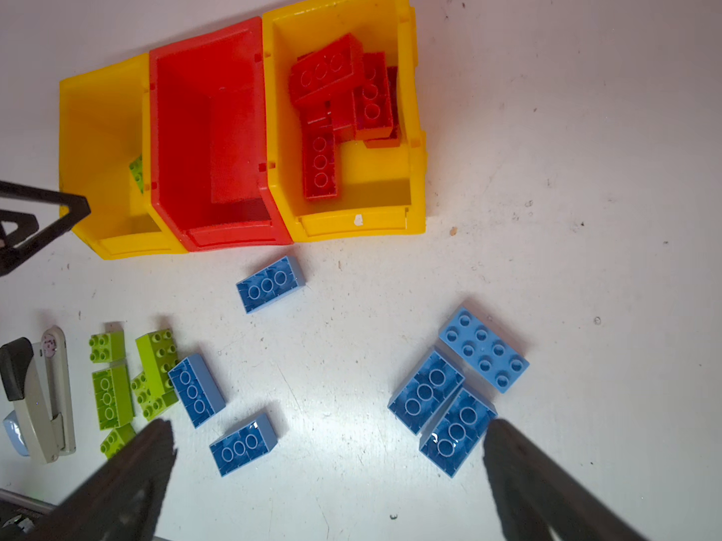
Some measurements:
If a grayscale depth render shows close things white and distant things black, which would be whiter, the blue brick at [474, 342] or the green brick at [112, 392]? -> the blue brick
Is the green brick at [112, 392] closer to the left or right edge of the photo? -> left
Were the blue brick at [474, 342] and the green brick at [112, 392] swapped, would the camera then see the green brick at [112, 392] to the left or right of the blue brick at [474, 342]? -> right
